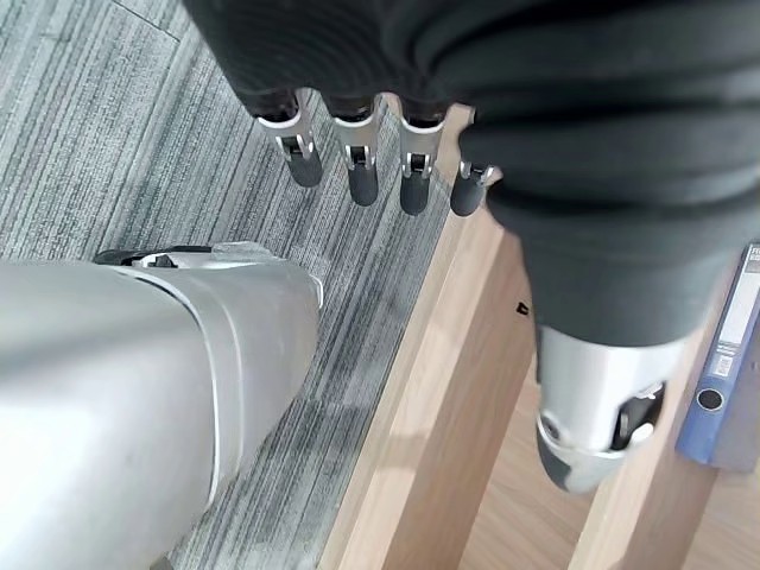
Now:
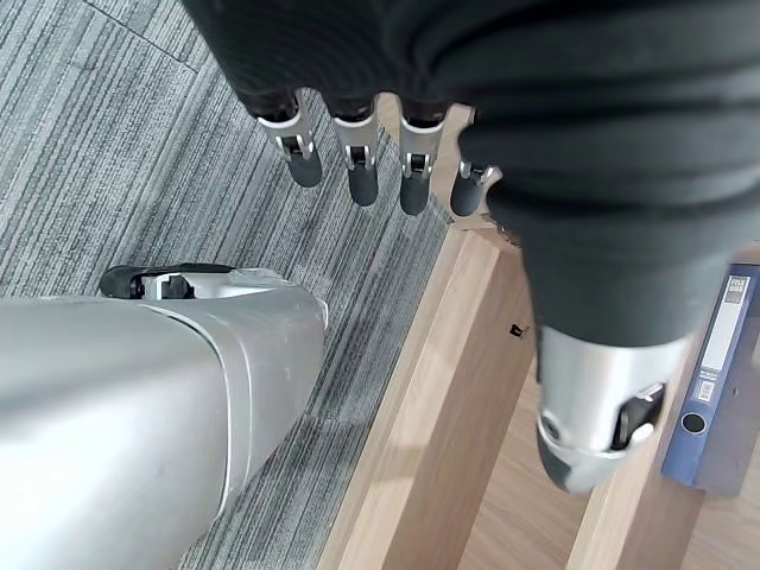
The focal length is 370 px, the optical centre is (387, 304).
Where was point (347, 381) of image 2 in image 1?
[350, 364]
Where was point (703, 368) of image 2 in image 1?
[721, 342]
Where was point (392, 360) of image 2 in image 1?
[396, 341]
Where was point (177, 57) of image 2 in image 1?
[158, 25]
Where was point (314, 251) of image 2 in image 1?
[311, 230]
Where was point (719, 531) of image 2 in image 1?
[732, 508]
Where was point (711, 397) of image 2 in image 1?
[730, 372]
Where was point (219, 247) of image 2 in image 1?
[211, 229]
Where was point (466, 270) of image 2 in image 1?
[470, 247]
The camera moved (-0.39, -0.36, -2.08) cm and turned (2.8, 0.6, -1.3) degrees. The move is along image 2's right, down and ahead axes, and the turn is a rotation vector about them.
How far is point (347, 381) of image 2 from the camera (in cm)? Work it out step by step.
Match in image 1: (350, 364)
Lens distortion: small
Without the rotation = (350, 364) rotated by (-2.8, -0.6, 1.3) degrees = (344, 382)
Disparity in x = 344 - 347 = -3 px, too small to triangulate
Depth by eye: about 71.4 cm
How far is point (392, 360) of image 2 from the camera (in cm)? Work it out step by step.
Match in image 1: (396, 341)
Lens distortion: small
Without the rotation = (396, 341) rotated by (-2.8, -0.6, 1.3) degrees = (391, 360)
Disparity in x = 391 - 392 = -1 px, too small to triangulate
Depth by eye: about 76.1 cm
